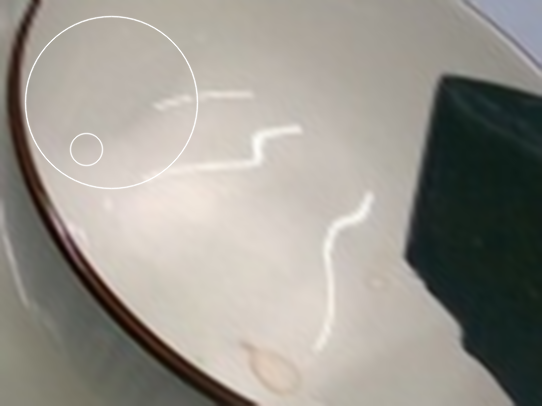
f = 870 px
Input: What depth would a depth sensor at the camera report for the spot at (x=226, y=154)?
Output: 20.1 cm
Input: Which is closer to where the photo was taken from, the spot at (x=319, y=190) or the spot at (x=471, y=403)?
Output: the spot at (x=471, y=403)
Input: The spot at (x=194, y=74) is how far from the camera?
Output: 19.4 cm
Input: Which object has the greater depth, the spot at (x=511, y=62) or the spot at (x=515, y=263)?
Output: the spot at (x=511, y=62)
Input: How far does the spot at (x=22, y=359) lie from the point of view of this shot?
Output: 18.4 cm
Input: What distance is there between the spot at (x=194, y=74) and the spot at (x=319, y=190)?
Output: 3.8 cm
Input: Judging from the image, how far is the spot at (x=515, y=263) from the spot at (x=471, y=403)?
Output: 8.7 cm
